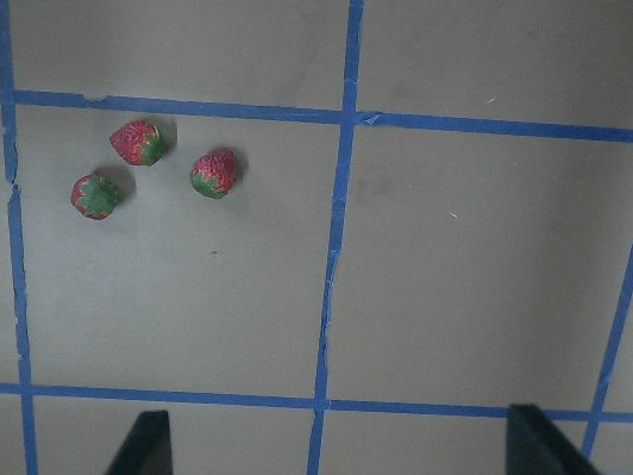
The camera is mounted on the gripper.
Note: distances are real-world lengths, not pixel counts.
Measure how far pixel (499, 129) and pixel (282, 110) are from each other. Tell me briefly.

That's roughly 15.9 cm.

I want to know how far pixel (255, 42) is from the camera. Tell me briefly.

37.9 cm.

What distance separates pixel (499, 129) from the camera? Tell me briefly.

Around 40.7 cm.

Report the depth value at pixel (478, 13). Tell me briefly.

38.3 cm.

